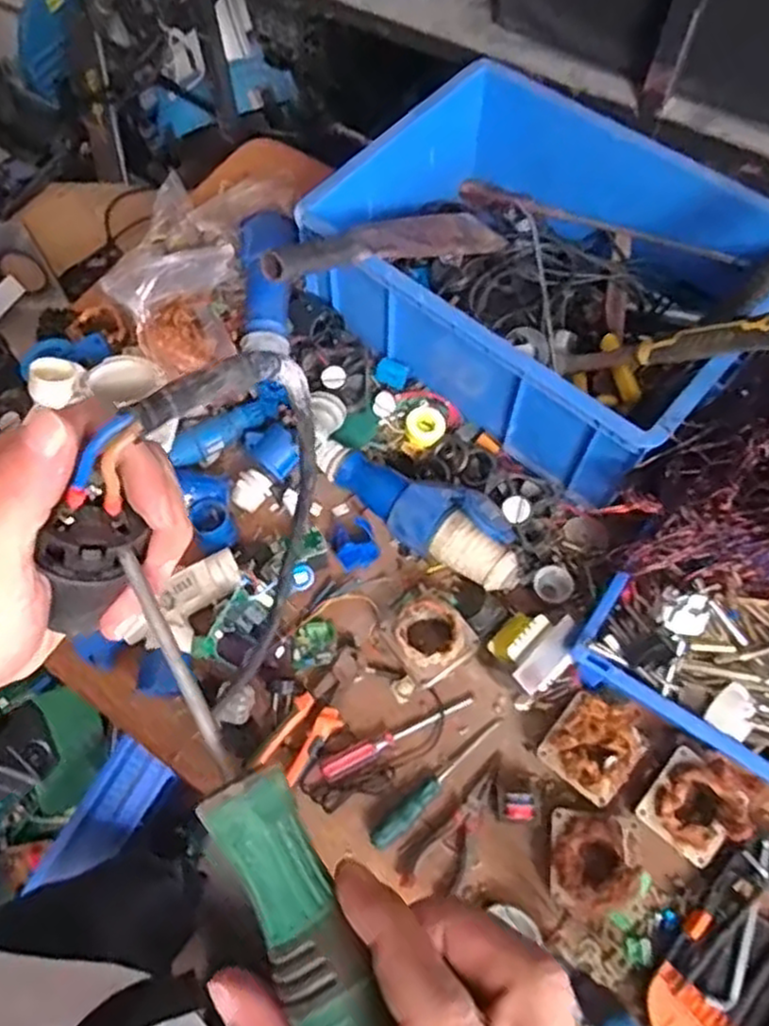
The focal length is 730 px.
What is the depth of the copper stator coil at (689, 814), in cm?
69.5
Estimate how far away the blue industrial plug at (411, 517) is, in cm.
81.3
